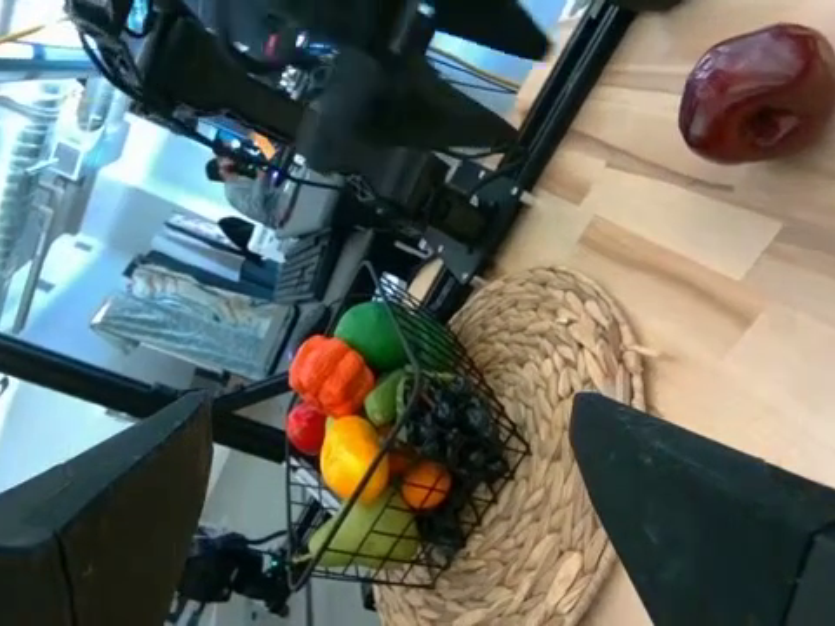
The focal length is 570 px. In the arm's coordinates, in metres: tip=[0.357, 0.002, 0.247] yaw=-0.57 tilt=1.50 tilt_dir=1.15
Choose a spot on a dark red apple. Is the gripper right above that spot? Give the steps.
Dark red apple: at (761, 91)
Spot straight below the gripper: right of the image
Gap right in the image ≈ 0.121 m, ignoring height (the point only appears left of the landing spot because of the viewpoint)
Gap up in the image ≈ 0.241 m
Image right, in the arm's axes = (cos(yaw), sin(yaw)) = (cos(-0.57), sin(-0.57)) = (0.842, -0.540)
Image up, in the arm's axes = (-sin(yaw), cos(yaw)) = (0.540, 0.842)
Move = gap right × image right + gap up × image up = 0.121 × (0.842, -0.540) + 0.241 × (0.540, 0.842) = (0.232, 0.138) m
Target = tip + move = (0.357, 0.002) + (0.232, 0.138) = (0.589, 0.140) m
Distance to move = √(0.232² + 0.138²) = 0.270 m
Lined up (within 0.02 m)? 0.270 ≥ 0.02, so no
